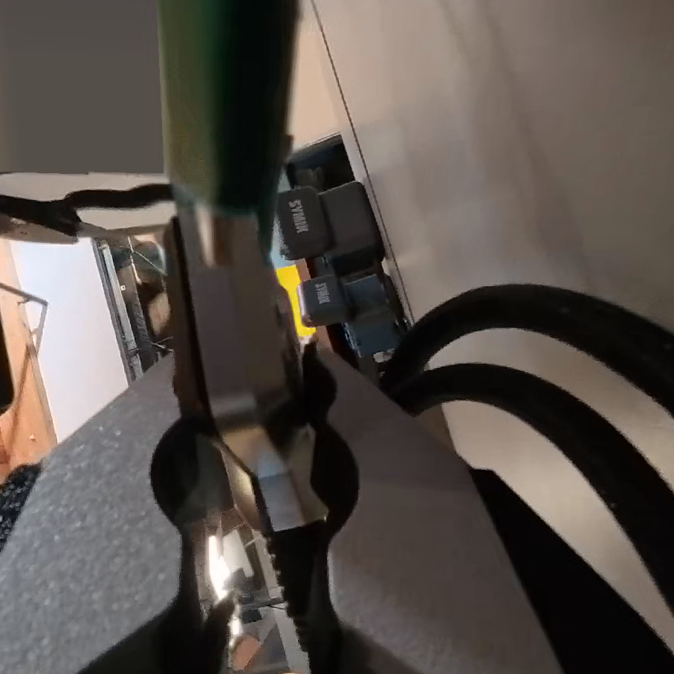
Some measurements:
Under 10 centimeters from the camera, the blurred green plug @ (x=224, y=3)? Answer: Yes
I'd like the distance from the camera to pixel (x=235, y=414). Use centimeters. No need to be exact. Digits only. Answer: 9
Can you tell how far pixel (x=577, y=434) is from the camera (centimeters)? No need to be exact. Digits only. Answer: 9
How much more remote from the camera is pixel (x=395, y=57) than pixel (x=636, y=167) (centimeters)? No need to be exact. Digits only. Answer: 15
